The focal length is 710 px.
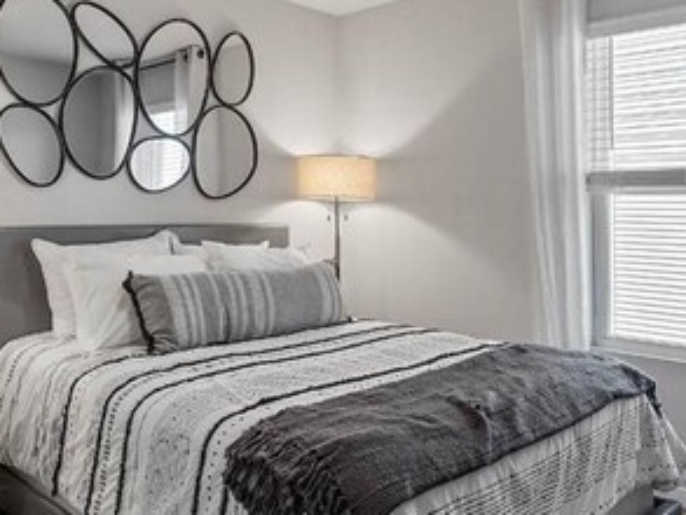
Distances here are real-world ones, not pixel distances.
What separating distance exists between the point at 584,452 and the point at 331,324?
54.1 inches

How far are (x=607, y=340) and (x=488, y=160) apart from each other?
1.08 m

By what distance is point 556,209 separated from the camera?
11.0ft

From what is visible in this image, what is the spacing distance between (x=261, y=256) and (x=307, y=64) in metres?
1.48

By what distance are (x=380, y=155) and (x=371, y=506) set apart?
2980mm

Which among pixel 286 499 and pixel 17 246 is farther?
pixel 17 246

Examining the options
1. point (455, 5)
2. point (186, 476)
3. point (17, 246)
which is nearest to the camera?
point (186, 476)

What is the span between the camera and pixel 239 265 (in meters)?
3.19

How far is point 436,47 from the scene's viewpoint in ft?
12.9

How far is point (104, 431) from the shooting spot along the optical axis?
215 centimetres

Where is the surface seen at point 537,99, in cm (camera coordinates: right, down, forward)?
(93, -76, 338)

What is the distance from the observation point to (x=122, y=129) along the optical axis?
11.1ft

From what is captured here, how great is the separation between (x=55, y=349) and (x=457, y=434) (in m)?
1.66

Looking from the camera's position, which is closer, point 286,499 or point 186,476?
point 286,499

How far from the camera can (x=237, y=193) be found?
3.89 metres

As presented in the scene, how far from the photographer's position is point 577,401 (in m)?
2.08

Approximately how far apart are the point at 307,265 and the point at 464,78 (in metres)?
1.41

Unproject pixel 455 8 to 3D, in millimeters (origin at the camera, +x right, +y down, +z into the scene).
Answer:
(611, -1360, 3828)

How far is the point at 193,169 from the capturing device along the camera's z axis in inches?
144

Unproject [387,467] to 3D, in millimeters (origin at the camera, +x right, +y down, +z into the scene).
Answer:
(95, 448, 1548)

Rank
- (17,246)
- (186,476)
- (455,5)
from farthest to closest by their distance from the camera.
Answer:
(455,5), (17,246), (186,476)

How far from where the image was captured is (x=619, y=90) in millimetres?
3266
